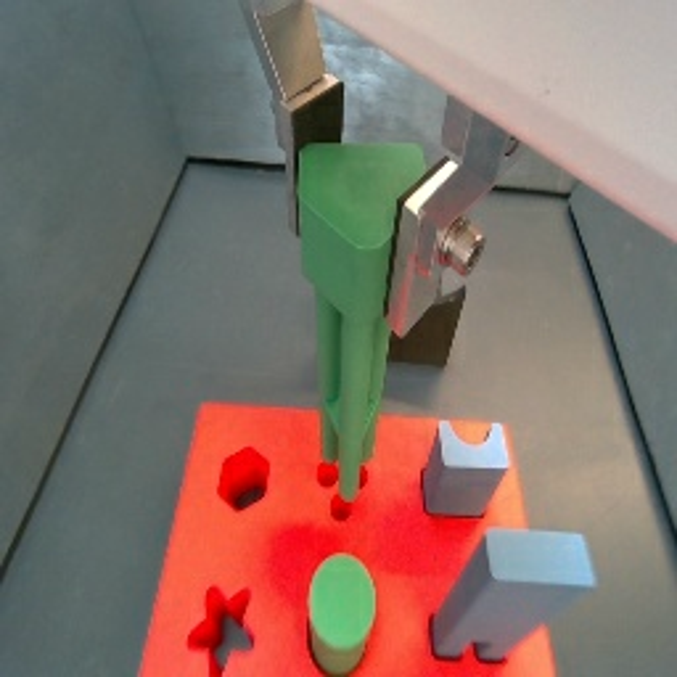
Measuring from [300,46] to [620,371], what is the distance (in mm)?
402

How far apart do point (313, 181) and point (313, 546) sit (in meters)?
0.185

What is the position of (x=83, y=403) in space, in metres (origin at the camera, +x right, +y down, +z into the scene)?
(-0.221, 0.042, 0.368)

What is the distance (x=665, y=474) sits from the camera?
0.331 metres

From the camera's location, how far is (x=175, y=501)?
12.79 inches

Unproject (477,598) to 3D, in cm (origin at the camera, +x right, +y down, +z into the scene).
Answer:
(6.2, 8.2, 17.4)

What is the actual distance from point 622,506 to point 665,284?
0.585ft

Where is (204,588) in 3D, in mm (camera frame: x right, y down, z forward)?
(-75, 111, 247)

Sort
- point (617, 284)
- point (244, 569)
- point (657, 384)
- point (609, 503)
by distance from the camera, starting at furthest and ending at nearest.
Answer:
point (617, 284) > point (657, 384) > point (609, 503) > point (244, 569)

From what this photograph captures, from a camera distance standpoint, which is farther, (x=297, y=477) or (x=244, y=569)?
(x=297, y=477)

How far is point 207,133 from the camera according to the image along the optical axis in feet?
1.786

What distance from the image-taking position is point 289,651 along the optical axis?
0.231m

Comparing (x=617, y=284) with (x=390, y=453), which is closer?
(x=390, y=453)

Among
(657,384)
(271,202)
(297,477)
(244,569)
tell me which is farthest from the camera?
(271,202)

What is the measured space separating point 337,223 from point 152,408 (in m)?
0.296

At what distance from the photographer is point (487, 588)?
0.539 ft

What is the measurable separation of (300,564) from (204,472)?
0.270 ft

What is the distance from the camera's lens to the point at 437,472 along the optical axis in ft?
0.809

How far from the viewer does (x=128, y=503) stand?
323mm

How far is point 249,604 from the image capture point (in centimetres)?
24.3

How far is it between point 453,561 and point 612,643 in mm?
128

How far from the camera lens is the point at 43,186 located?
38.7 centimetres

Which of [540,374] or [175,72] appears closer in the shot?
[540,374]
